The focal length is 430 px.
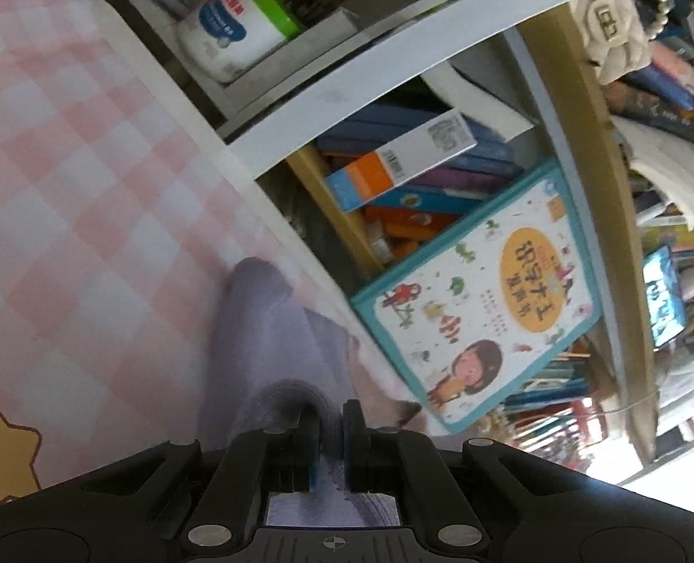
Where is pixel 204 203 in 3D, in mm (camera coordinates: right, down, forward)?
(-94, -53, 270)

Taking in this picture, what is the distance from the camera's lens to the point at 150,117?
0.252m

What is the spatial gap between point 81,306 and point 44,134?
0.301ft

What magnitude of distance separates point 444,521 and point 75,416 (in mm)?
124

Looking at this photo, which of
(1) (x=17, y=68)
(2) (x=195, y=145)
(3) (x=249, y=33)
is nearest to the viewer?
(1) (x=17, y=68)

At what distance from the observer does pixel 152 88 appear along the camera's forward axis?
0.271 m

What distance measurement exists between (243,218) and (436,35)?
21.3 cm

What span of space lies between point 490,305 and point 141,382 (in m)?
0.396

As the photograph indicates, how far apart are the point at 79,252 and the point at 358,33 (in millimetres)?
323

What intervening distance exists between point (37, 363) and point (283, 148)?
11.11 inches

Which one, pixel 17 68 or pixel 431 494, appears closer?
pixel 431 494

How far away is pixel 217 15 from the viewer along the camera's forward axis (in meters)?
0.332

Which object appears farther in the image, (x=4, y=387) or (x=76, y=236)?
(x=76, y=236)

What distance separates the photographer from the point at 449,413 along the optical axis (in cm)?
49.8

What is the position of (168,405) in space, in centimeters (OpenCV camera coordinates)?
(-7.5, 5.1, 16.2)

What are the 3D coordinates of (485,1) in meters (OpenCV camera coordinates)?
(0.113, -0.229, 0.278)

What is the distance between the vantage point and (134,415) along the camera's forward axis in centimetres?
14.3

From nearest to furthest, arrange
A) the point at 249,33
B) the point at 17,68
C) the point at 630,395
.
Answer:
1. the point at 17,68
2. the point at 249,33
3. the point at 630,395

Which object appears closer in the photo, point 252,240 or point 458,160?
point 252,240

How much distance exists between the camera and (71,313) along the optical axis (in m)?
0.137

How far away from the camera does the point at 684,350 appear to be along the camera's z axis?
20.51 inches

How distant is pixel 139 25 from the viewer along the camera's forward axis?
32.2cm

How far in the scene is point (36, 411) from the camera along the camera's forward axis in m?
0.106
